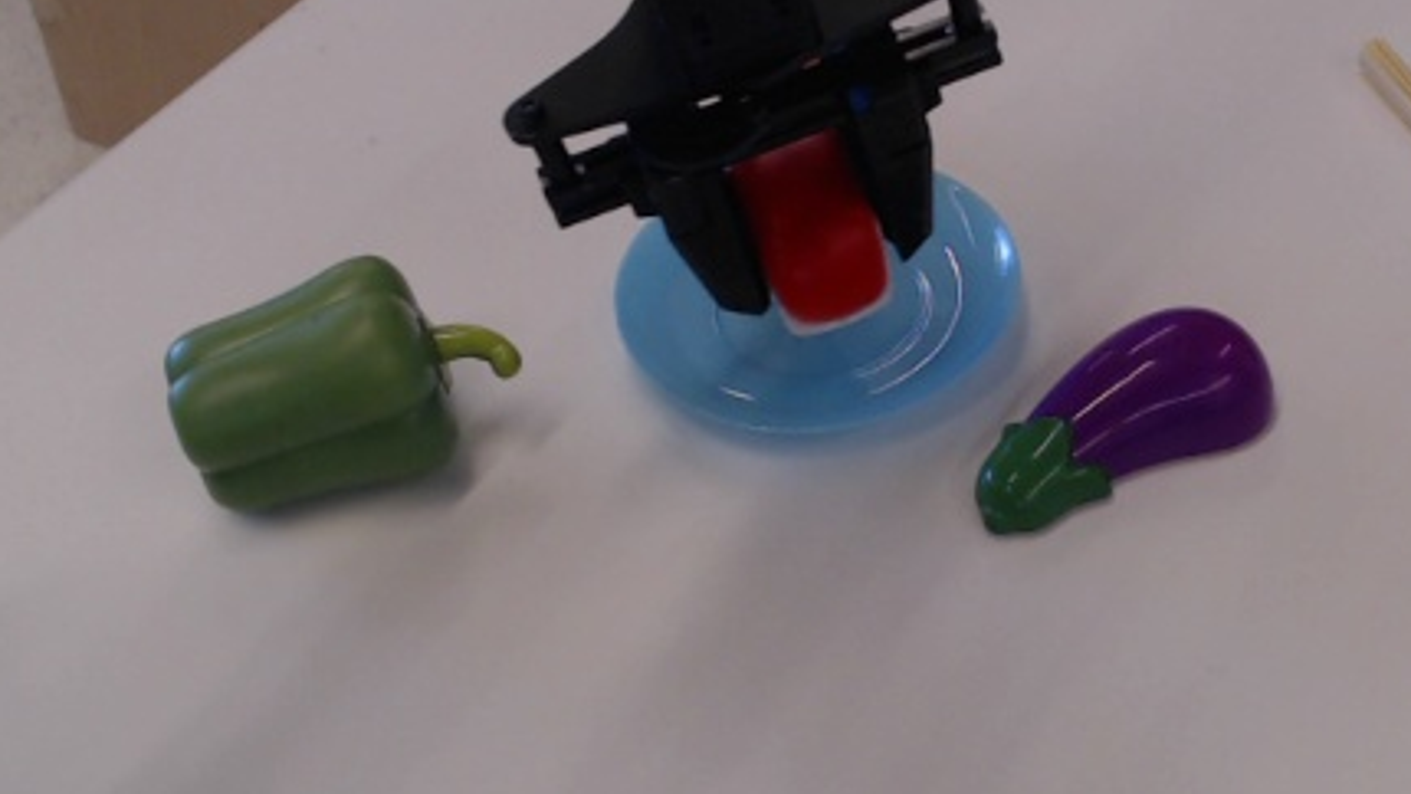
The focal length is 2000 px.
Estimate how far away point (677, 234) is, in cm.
42.3
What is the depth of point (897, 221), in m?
0.446
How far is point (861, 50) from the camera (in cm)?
41.6
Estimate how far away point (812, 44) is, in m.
0.402
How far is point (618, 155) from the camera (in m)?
0.419
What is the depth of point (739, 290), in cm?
44.4
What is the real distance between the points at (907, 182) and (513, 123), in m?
0.086
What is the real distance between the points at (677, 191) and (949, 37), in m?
0.067
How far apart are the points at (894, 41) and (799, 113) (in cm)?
2.6
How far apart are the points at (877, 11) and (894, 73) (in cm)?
1.5
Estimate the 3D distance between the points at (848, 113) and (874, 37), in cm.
1.7
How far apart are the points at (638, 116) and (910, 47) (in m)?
0.062
